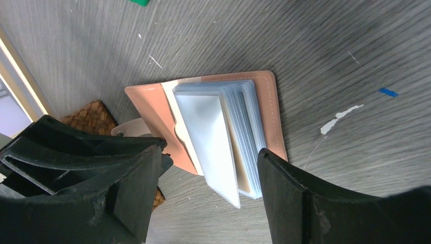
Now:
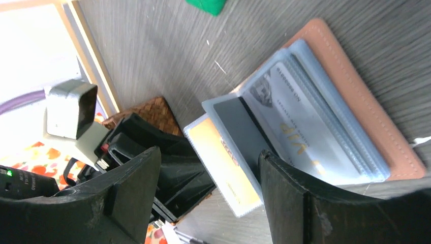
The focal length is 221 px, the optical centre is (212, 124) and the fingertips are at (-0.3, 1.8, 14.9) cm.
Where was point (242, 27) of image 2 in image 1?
[172, 17]
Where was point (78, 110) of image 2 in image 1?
out of view
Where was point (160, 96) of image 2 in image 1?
[97, 100]
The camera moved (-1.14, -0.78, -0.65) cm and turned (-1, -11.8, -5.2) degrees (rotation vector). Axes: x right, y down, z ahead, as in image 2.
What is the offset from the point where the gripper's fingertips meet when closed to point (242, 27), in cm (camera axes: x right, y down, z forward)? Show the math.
Same point in image 1: (172, 17)
Lens distortion: small
With the camera's turn undone = (172, 17) rotated by (1, 11.8, 5.2) degrees = (228, 12)
Parallax in y = 12 - 27 = -15 px
Pixels from centre = 12 - 124 = -112 px
Depth = (focal length * move down - pixels from centre * move ahead) / parallax = (221 * (-0.78) - (-112) * (-0.65)) / (-15) = (-172.38 - 72.8) / (-15) = -245.18 / (-15) = 16.3 cm
Right of the camera = (x - centre x) * depth / focal length = (242 - 212) * 16.3 / 221 = 2.2 cm
Down from the camera = (y - centre y) * depth / focal length = (27 - 124) * 16.3 / 221 = -7.2 cm
From the fingertips = (right, down, depth) - fingertips = (2.2, -7.2, 16.3) - (-0.3, 1.8, 14.9) = (2.5, -9.0, 1.4) cm
Would closing now pinch that exact spot? no
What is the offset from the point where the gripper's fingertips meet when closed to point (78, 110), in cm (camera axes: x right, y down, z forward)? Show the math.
Same point in image 1: out of view, so can't triangulate
Depth: about 17.6 cm
Right of the camera: about -10.8 cm
Down from the camera: about -1.2 cm
From the fingertips = (right, down, depth) - fingertips = (-10.8, -1.2, 17.6) - (-0.3, 1.8, 14.9) = (-10.5, -3.0, 2.7) cm
Would closing now pinch that exact spot? no
